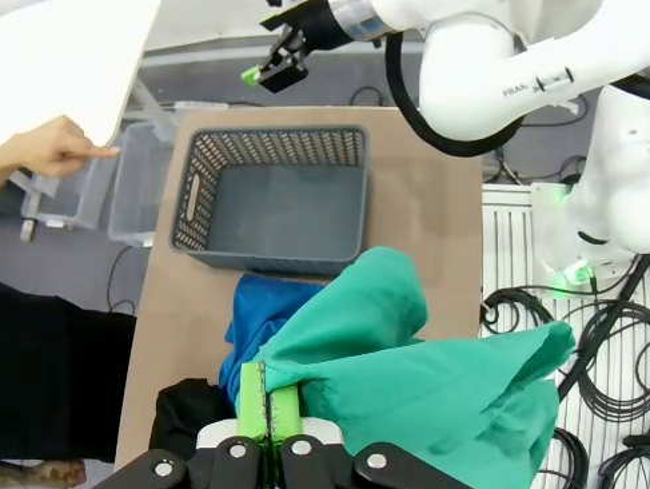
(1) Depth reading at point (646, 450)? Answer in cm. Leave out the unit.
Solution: 72.2
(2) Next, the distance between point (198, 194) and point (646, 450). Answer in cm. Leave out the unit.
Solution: 97.4
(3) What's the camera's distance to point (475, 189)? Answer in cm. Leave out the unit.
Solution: 81.0
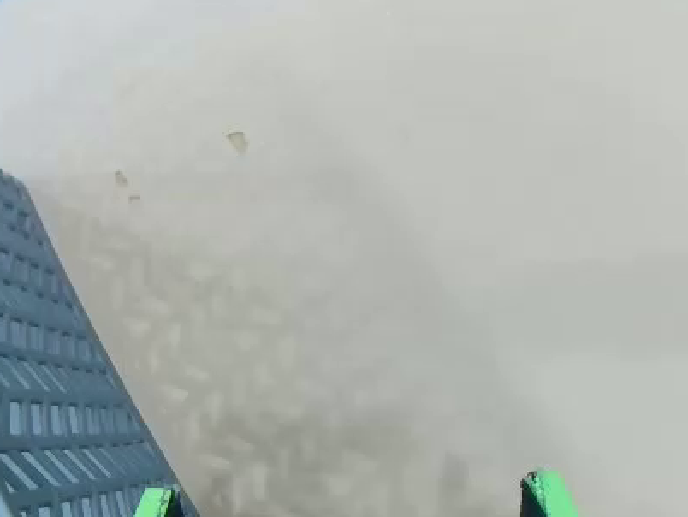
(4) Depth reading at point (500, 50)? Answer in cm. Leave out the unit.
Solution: 26.9
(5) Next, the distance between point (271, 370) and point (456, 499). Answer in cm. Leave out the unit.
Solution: 9.2
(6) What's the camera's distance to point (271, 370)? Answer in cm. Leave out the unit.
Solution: 25.0
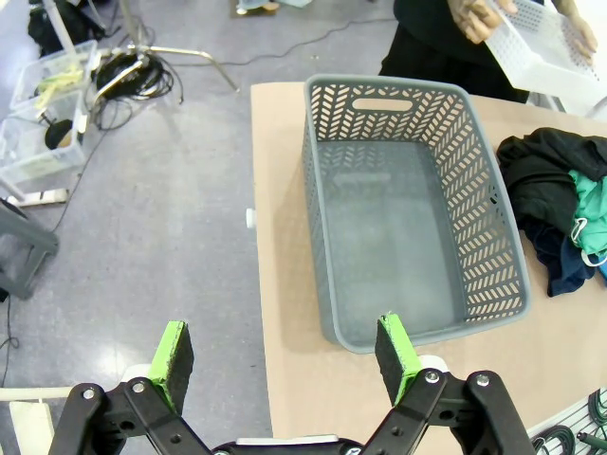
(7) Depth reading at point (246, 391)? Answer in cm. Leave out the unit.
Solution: 111.8
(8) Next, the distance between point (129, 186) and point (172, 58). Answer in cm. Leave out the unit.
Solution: 81.0
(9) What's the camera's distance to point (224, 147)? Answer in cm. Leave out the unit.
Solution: 145.7
